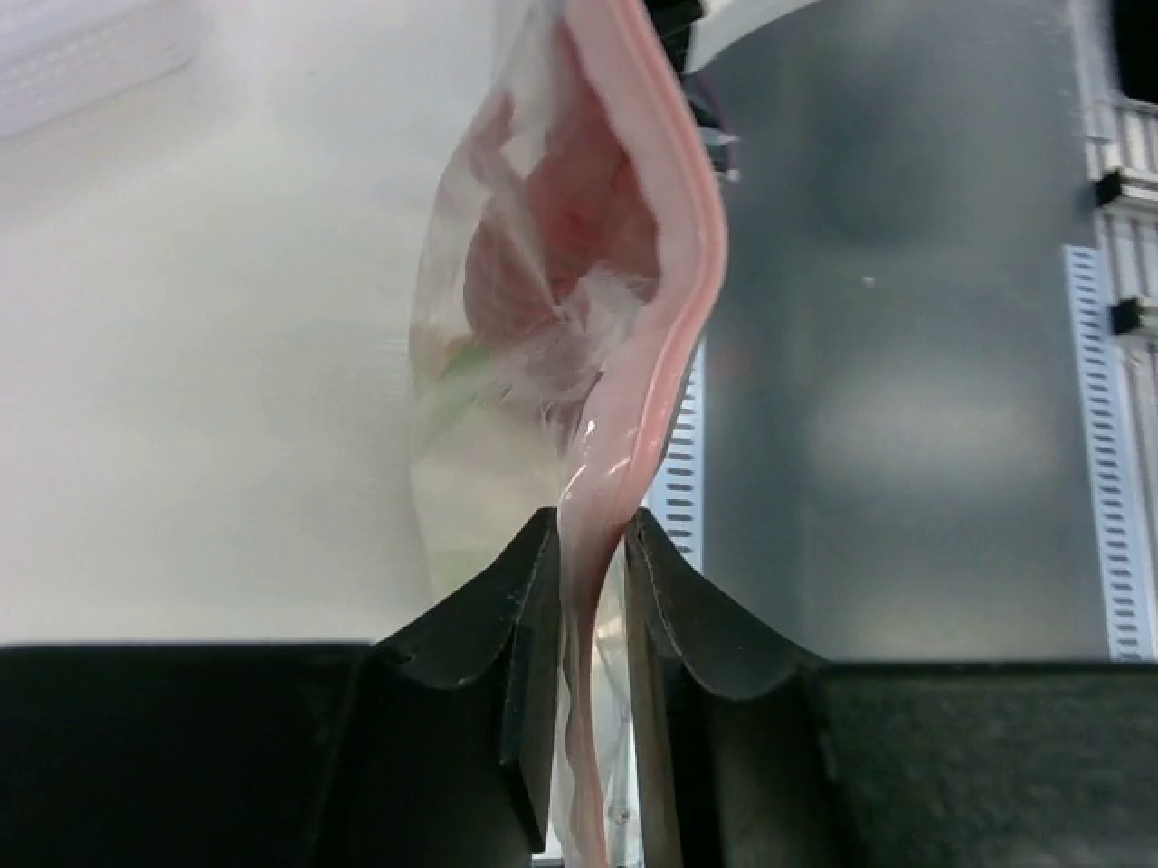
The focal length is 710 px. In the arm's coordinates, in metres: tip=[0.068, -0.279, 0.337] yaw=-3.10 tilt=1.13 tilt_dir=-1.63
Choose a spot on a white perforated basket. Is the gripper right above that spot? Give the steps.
White perforated basket: at (69, 53)
Spot straight below the gripper: (592, 526)
Offset right in the image: about -0.253 m
Offset up in the image: about 0.288 m
Image right, in the arm's axes = (cos(yaw), sin(yaw)) = (cos(-3.10), sin(-3.10)) = (-0.999, -0.042)
Image up, in the arm's axes = (-sin(yaw), cos(yaw)) = (0.042, -0.999)
Move = offset right * image right + offset up * image up = -0.253 * (-0.999, -0.042) + 0.288 * (0.042, -0.999) = (0.265, -0.277) m
Target = tip + move = (0.068, -0.279) + (0.265, -0.277) = (0.333, -0.556) m
Distance to move = sqrt(0.265^2 + (-0.277)^2) = 0.383 m
Lined up (within 0.02 m)? 0.383 >= 0.02, so no
